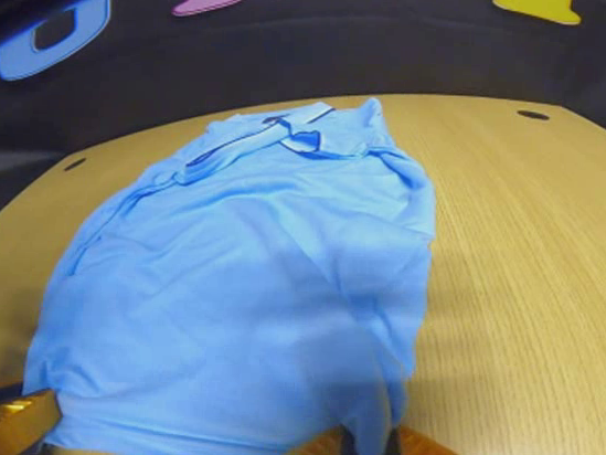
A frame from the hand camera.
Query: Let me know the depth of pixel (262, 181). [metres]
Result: 0.327m.
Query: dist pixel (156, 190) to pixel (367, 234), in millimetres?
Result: 286mm.
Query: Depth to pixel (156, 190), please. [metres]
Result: 0.389m.
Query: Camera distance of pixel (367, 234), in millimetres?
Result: 240mm.
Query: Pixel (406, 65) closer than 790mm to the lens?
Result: Yes.
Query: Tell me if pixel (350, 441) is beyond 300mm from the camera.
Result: No.
